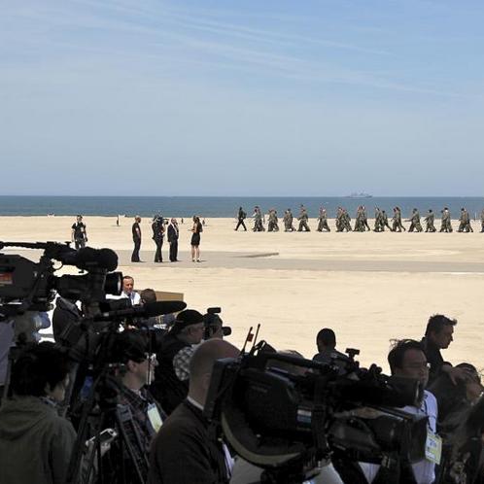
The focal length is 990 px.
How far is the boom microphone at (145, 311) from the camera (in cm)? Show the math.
Edge pixels: (100, 310), (186, 305)
Real size across the view ≈ 35.8 cm
Size in pixels = √((186 − 100)² + (310 − 305)²) = 86 px
Distance from the camera = focal length × real size ÷ size in pixels = 990 × 35.8 ÷ 86 = 412.1 cm
